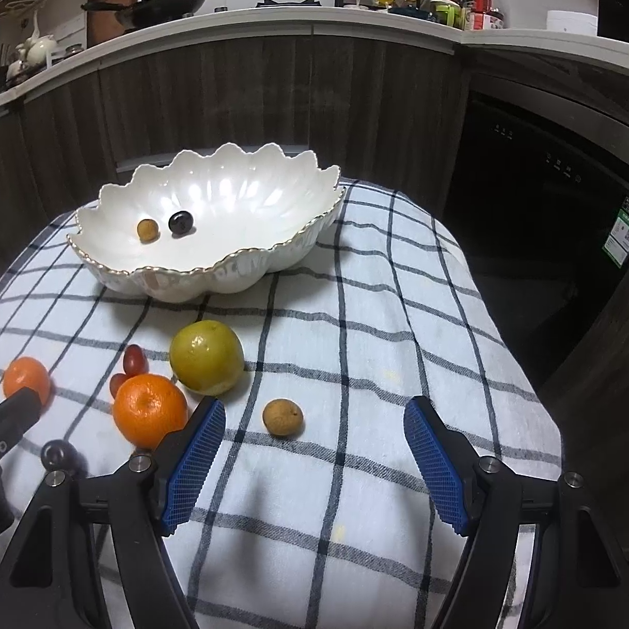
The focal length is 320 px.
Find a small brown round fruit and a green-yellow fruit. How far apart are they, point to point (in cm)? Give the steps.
Small brown round fruit: at (282, 418), depth ≈ 16.8 cm
Green-yellow fruit: at (205, 352), depth ≈ 17.4 cm
Difference in the image plane ≈ 5.7 cm
Depth difference = 17.4 − 16.8 = 0.6 cm
Straight-line distance = √(difference in the image plane² + depth difference²) = √(5.7² + 0.6²) = 5.7 cm
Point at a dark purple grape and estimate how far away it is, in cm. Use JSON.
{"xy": [182, 219], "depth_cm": 31.1}
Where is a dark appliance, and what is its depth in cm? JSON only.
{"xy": [555, 194], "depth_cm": 37.3}
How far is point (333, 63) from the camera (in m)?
0.59
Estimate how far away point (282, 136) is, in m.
0.73
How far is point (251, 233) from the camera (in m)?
0.33
